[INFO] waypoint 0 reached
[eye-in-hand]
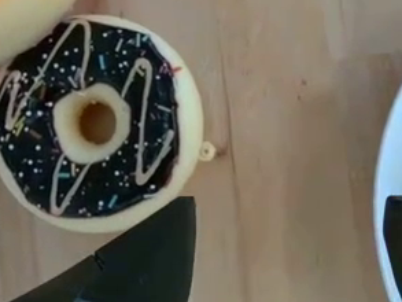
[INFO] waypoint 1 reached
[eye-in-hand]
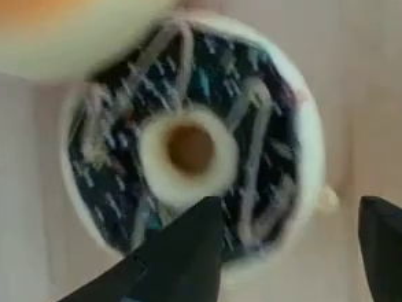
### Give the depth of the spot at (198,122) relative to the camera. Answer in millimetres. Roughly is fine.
about 129mm

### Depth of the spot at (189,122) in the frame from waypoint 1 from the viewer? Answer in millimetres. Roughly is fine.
about 130mm

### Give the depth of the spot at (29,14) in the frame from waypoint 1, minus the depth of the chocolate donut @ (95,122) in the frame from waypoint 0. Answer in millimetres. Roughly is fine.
-67mm

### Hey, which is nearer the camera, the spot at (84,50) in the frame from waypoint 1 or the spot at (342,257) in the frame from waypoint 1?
the spot at (84,50) in the frame from waypoint 1

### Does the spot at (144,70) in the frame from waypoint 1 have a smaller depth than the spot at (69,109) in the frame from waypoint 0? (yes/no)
yes

